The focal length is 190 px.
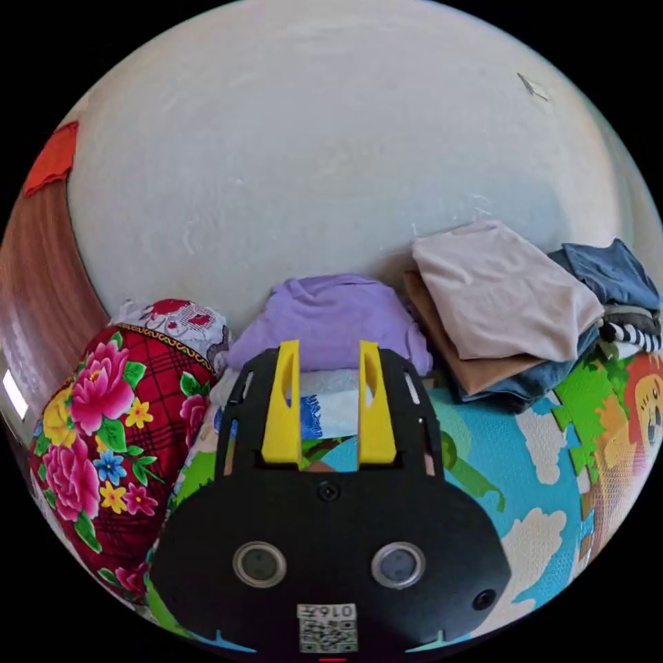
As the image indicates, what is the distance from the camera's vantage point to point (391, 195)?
1.762 feet

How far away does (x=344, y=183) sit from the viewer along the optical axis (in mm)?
525

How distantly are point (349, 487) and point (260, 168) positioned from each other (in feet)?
2.621

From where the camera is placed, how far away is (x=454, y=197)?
0.506 meters

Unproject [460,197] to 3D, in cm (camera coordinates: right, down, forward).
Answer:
(46.1, -50.3, 50.0)

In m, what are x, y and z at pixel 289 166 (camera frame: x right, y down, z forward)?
(-0.143, -0.570, 0.489)

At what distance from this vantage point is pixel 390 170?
19.10 inches

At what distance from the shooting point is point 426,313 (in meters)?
0.433

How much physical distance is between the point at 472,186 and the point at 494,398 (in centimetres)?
71.0

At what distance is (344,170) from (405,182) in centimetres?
20.4

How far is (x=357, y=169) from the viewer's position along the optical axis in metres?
0.493

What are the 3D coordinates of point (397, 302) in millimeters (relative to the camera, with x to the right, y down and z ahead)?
(182, -99, 525)

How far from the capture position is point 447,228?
57.6cm

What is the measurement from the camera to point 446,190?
1.628ft

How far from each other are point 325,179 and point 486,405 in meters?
0.788

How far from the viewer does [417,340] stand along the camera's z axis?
1.340 feet

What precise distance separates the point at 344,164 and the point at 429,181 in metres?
0.294
